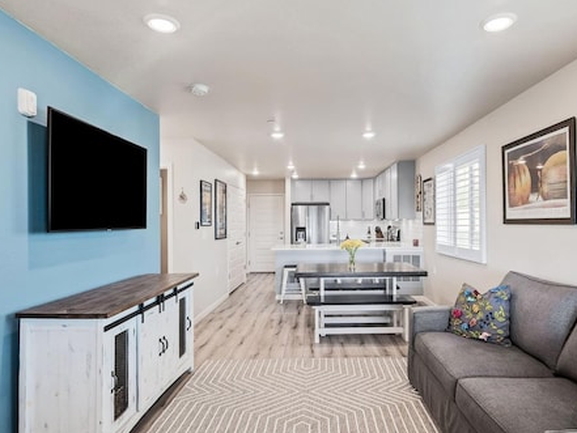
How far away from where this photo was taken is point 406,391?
2892 mm

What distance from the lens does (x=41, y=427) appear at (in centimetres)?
215

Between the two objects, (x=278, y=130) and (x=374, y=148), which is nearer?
(x=278, y=130)

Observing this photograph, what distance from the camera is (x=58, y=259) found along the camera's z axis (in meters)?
2.47

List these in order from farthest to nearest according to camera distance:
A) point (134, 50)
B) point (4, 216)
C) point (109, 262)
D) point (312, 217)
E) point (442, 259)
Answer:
point (312, 217)
point (442, 259)
point (109, 262)
point (134, 50)
point (4, 216)

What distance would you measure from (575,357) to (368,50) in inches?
81.1

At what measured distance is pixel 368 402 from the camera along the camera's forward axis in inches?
109

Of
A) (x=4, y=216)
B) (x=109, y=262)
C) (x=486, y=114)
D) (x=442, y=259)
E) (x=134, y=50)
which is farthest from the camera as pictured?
(x=442, y=259)

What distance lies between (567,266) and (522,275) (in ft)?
0.96

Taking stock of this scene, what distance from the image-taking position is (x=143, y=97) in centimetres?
341

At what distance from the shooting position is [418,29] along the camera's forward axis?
2067 millimetres

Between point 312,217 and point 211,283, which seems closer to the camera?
point 211,283

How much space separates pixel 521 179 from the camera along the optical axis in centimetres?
313

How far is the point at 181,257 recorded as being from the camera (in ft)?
16.5

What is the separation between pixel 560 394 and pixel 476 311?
91cm

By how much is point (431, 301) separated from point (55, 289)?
485 cm

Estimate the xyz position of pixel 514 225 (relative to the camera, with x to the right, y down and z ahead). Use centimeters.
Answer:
(204, 8, 327)

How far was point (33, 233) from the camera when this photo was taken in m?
2.28

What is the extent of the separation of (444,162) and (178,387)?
415 cm

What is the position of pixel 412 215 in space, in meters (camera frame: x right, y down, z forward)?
(2.19, -0.03, 6.48)

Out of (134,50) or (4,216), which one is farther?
(134,50)

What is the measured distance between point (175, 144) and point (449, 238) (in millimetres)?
3766

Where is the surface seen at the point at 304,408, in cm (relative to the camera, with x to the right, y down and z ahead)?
(12, 137, 271)
